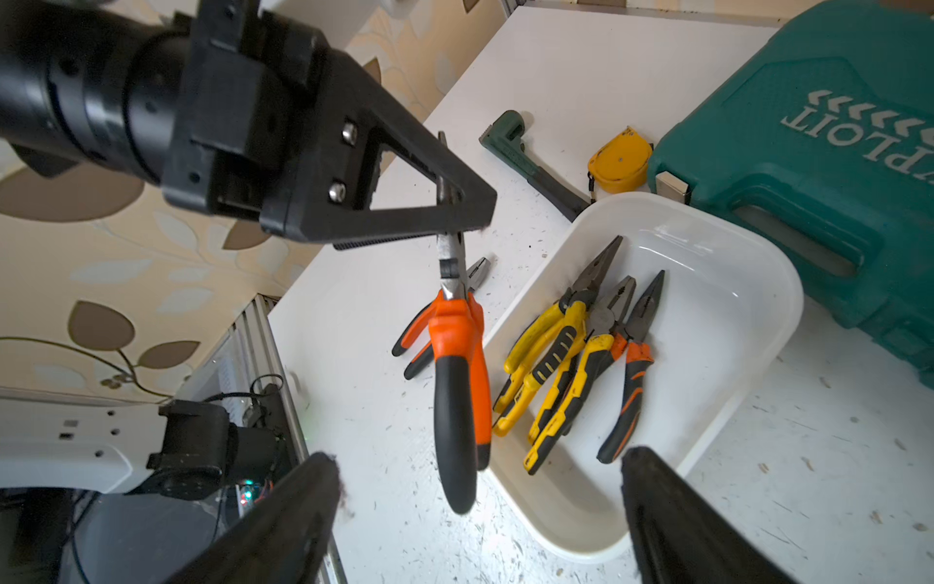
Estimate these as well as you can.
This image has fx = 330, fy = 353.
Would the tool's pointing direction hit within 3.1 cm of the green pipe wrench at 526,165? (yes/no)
No.
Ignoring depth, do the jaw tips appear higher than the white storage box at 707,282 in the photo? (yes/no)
No.
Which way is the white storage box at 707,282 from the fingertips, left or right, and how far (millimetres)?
Right 198 mm.
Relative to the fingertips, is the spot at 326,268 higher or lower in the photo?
Higher.
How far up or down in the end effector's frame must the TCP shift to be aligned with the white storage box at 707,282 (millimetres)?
Down 35 mm.
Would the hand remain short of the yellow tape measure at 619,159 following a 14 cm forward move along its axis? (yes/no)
Yes.
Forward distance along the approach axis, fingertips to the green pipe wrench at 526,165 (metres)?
0.368 m.
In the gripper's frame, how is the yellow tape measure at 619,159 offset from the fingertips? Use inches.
Right 5.9 in; up 1.8 in; forward 11.8 in.
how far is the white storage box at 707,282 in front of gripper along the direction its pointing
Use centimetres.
18.9 cm.
